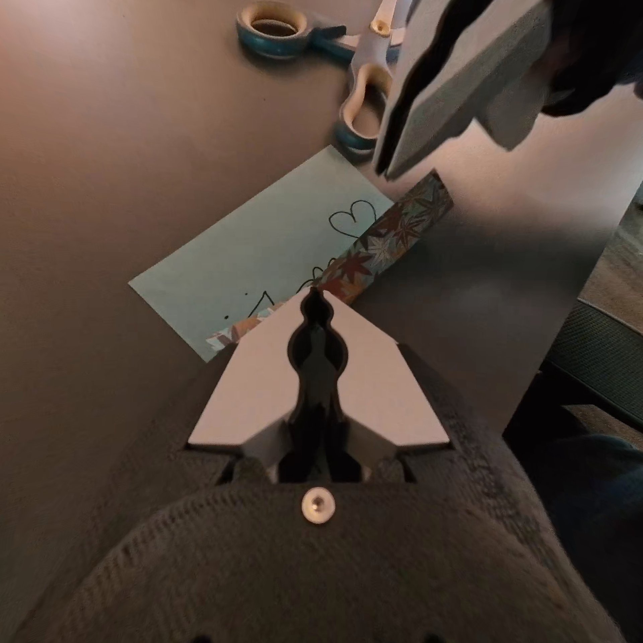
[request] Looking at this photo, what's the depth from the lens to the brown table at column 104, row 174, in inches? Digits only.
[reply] 5.9
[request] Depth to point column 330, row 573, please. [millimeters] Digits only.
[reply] 42
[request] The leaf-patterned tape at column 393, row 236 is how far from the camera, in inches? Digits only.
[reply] 5.9
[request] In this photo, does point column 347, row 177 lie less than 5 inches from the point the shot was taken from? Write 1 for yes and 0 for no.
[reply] 0
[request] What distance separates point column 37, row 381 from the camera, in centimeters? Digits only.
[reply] 11.8
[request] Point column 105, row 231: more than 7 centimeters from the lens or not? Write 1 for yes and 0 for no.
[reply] 1
